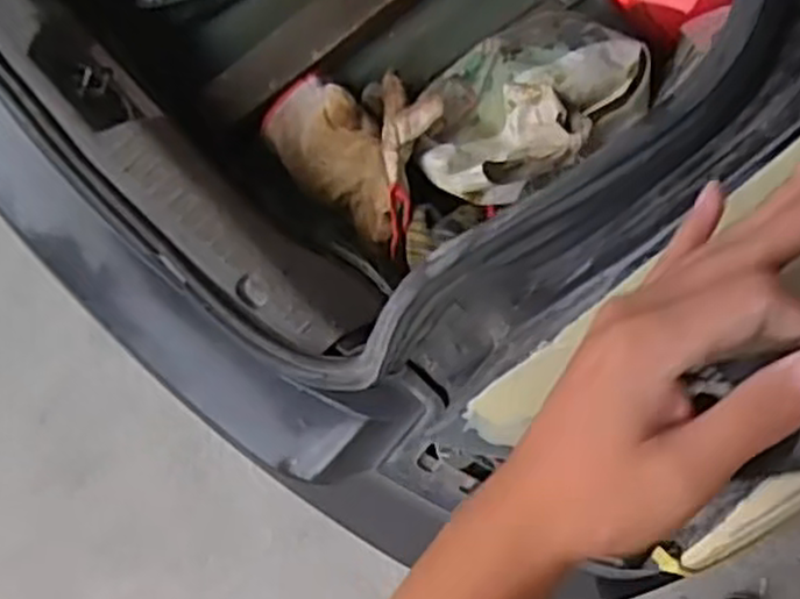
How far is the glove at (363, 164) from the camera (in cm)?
92.9
